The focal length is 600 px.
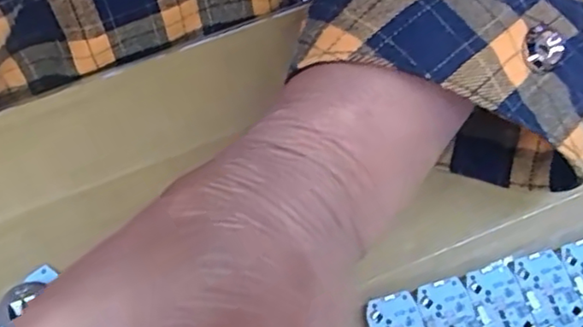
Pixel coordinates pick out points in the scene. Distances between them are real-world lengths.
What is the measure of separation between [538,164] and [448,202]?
0.04 meters

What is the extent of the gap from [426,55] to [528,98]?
1.39 inches

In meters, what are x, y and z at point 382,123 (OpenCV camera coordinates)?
(0.026, -0.012, 0.170)

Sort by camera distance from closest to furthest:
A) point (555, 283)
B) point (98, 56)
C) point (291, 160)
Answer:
point (291, 160) < point (555, 283) < point (98, 56)

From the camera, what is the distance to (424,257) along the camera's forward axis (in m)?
0.22

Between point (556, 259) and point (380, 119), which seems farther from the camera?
point (556, 259)

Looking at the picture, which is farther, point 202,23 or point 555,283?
point 202,23

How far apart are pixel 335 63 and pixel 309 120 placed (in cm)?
2.0

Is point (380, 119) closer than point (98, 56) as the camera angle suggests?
Yes

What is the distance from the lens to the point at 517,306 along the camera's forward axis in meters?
0.21

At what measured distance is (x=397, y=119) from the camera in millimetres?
173

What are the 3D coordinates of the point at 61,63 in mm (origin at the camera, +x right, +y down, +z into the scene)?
(-96, -42, 256)

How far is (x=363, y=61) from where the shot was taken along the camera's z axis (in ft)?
0.56

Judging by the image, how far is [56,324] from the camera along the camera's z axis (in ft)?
0.42

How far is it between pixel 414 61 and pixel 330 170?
1.57 inches

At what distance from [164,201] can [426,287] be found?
10.6 cm

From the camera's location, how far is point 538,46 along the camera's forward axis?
18.1cm

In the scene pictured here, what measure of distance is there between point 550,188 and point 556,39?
0.195 feet

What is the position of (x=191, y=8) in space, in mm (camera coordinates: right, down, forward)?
(-43, -67, 258)

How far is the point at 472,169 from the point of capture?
9.02 inches

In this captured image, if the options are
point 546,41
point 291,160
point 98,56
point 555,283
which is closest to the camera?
point 291,160

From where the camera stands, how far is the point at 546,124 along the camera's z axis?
179 millimetres

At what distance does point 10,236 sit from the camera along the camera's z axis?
0.23m
